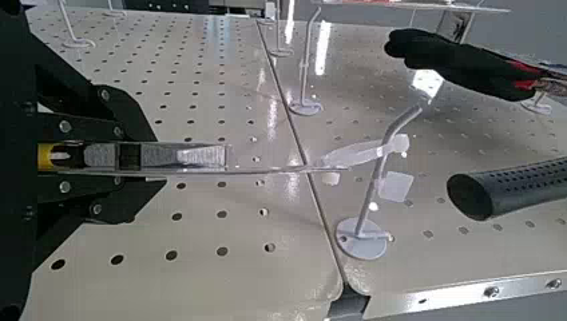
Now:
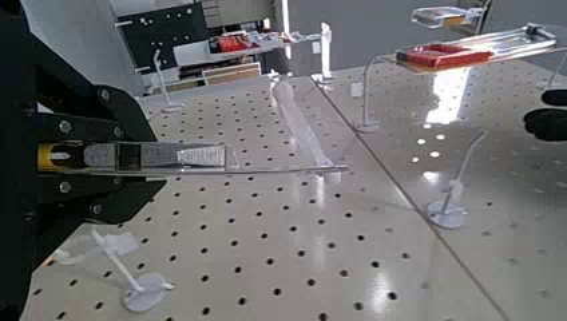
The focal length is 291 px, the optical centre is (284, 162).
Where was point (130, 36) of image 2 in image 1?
out of view
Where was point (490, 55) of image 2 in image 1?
[387, 2]
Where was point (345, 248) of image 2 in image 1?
[203, 110]
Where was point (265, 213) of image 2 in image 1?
[150, 82]
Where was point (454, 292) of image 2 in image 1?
[274, 145]
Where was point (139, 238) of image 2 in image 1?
hidden
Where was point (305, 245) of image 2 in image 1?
[170, 103]
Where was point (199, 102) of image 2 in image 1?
[143, 15]
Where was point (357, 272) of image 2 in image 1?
[203, 123]
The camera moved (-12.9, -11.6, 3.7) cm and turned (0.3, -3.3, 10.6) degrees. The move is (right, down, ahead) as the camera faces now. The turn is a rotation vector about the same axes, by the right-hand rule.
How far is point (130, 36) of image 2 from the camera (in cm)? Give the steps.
In image 1: out of view, so can't triangulate
Depth by eye ≈ 400.0 cm
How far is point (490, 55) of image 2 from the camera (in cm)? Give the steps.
In image 1: (387, 2)
Lens distortion: small
Corrected for the turn = (387, 2) rotated by (-0.3, 3.3, -10.6) degrees = (374, -17)
Shift in x = 374 - 490 = -116 px
Pixels from centre = 374 - 284 = 90 px
Depth = (focal length * move right - pixels from centre * move ahead) / shift = (291 * (-12.9) - 90 * 3.7) / (-116) = (-3753.9 - 333) / (-116) = -4086.9 / (-116) = 35.2 cm
